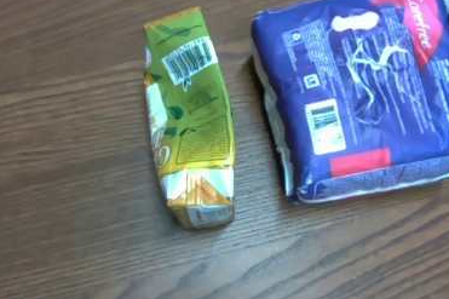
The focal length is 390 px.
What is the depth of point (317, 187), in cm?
24.4
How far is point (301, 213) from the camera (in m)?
0.280
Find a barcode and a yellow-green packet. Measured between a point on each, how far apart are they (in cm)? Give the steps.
Barcode: at (194, 57), depth ≈ 24.3 cm
Yellow-green packet: at (188, 99), depth ≈ 25.0 cm
Gap across the image ≈ 2.5 cm
Depth gap = 25.0 - 24.3 = 0.7 cm
Straight-line distance = √(gap across the image² + depth gap²) = √(2.5² + 0.7²) = 2.6 cm
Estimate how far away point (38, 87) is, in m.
0.298
